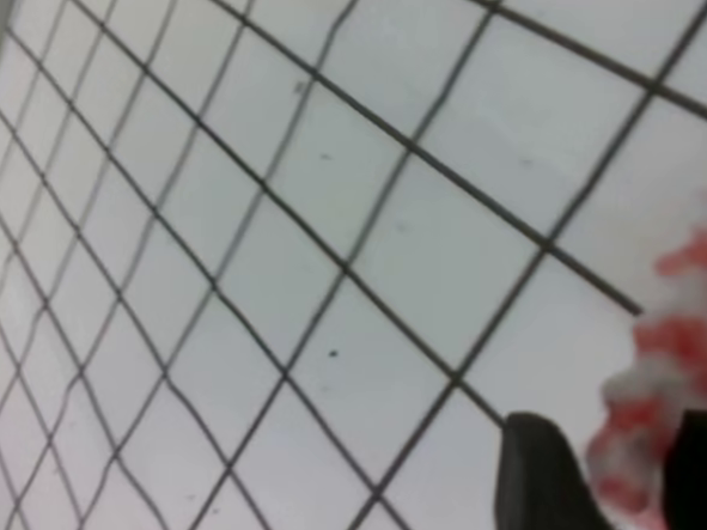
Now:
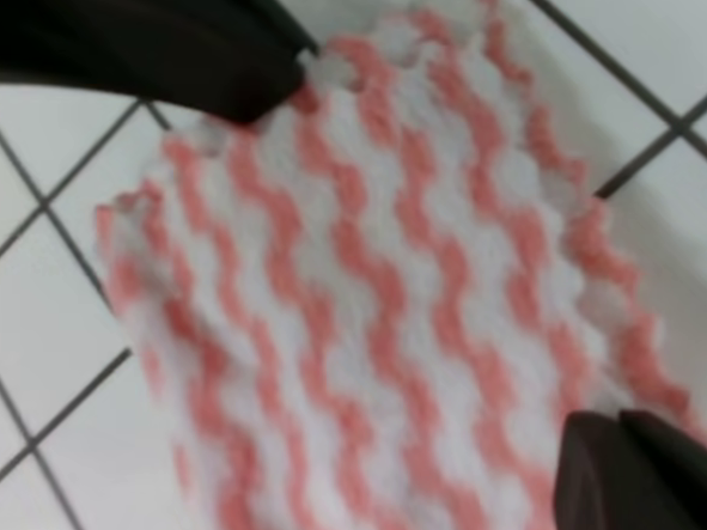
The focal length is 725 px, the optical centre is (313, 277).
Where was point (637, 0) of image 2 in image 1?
out of view
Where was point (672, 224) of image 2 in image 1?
out of view
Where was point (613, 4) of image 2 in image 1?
out of view
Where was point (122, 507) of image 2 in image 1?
out of view
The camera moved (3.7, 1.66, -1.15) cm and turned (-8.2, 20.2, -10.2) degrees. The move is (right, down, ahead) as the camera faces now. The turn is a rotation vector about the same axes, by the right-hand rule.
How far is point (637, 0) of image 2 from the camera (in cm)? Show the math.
In image 1: out of view, so can't triangulate
Estimated depth ≈ 14.4 cm
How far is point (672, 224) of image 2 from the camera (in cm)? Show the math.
In image 1: out of view, so can't triangulate
Estimated depth ≈ 13.5 cm
